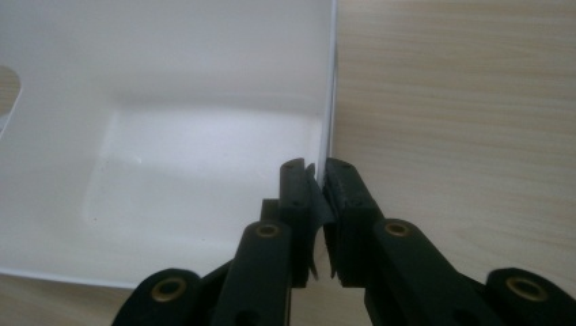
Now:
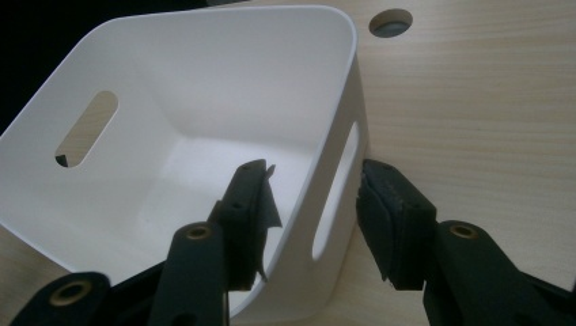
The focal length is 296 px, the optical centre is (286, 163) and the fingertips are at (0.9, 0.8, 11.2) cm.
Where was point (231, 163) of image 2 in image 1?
[182, 135]
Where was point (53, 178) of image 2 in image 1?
out of view
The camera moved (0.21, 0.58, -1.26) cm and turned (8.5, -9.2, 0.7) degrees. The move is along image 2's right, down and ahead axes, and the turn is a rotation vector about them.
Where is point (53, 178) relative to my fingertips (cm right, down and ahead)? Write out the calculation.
In image 1: out of view, so can't triangulate
Depth ~ 25.8 cm
Right of the camera ~ -20.6 cm
Down from the camera ~ 1.3 cm
Offset = (right, down, depth) - fingertips = (-20.6, 1.3, 25.8) - (0.9, 0.8, 11.2) = (-21.5, 0.5, 14.6) cm
If I closed now, would that point be between the fingertips? no
